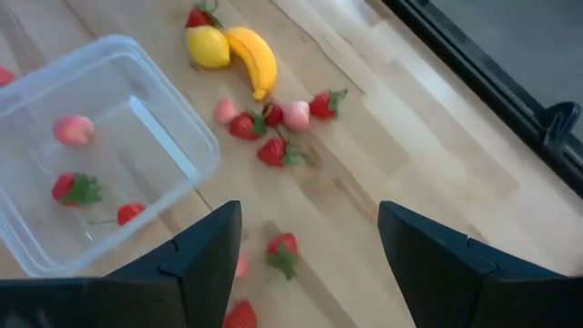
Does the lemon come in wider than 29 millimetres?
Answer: Yes.
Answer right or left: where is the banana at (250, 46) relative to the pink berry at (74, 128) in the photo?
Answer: right
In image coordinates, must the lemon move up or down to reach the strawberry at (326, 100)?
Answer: down
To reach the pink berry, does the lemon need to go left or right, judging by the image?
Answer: left
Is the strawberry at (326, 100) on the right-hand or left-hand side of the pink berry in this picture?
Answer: right
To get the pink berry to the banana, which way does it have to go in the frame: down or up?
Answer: up
